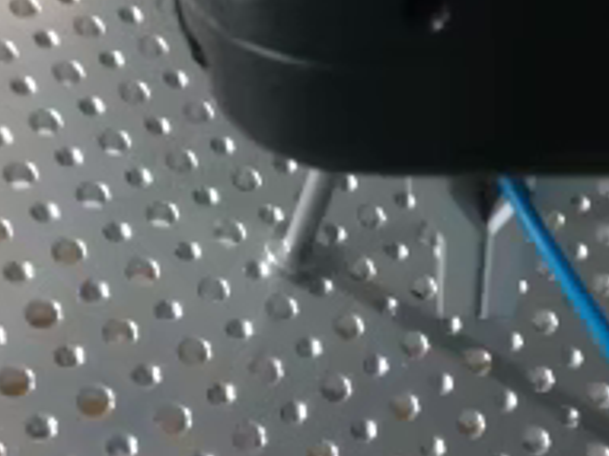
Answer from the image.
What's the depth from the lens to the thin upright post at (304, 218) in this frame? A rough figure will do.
27 cm
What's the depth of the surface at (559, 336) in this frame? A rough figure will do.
29 cm
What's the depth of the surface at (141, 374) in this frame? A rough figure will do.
26 cm
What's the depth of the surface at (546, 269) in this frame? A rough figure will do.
30 cm
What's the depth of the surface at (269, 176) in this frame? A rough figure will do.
30 cm
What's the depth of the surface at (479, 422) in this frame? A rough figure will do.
27 cm
